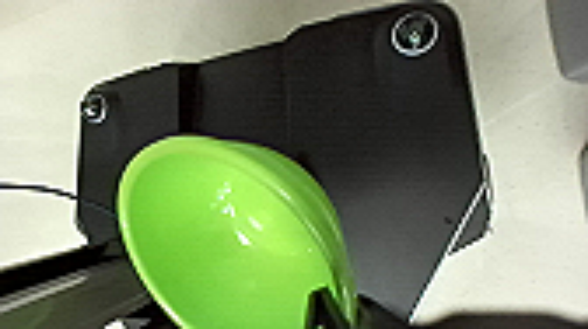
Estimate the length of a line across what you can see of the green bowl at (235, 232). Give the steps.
Real size ≈ 11.3 cm
Endpoints: (120, 232), (341, 232)
Size in the image = 341 - 120 = 221 px
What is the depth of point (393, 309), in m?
0.370
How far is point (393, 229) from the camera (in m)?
0.387
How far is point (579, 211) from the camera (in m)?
0.577
